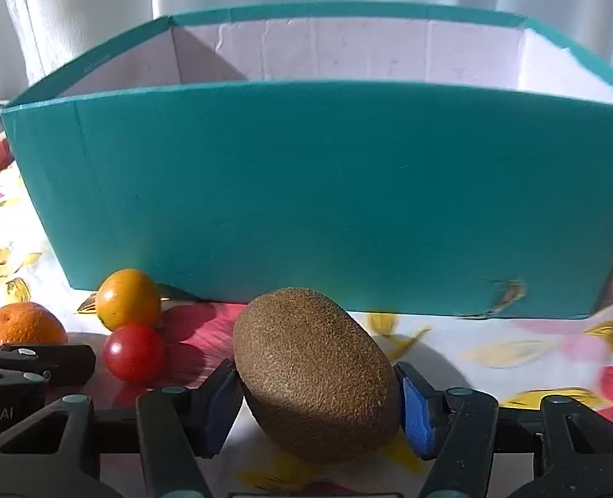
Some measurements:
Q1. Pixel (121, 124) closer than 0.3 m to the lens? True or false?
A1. true

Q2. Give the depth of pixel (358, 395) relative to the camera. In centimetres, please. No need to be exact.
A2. About 11 cm.

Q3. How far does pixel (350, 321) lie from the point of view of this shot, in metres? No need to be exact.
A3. Somewhere near 0.13 m.

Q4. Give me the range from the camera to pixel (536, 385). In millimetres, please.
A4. Roughly 164 mm.

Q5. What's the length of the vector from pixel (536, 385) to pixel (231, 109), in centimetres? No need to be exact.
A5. Somewhere around 16 cm.

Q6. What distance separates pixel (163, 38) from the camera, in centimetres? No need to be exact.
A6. That's 32 cm.

